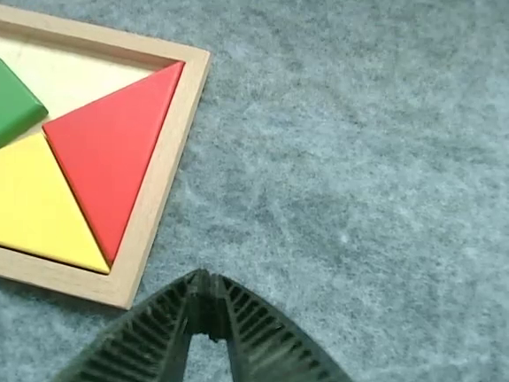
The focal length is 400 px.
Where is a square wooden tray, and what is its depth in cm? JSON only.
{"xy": [69, 61], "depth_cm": 18.9}
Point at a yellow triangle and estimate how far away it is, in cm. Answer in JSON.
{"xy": [8, 198], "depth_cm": 15.5}
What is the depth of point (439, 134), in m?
0.184
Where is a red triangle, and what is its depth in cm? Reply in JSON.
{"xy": [103, 143], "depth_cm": 16.6}
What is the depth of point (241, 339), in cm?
9.5
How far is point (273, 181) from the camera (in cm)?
17.2
